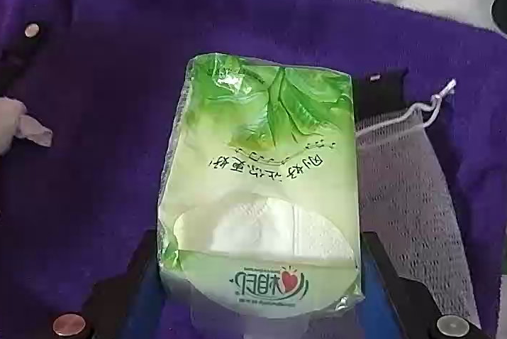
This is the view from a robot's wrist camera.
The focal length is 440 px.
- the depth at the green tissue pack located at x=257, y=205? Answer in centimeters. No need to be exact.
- About 11 centimeters from the camera.
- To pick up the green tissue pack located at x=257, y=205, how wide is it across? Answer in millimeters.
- It's about 53 millimeters across.
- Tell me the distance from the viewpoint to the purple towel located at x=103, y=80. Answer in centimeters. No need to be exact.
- Maybe 24 centimeters.
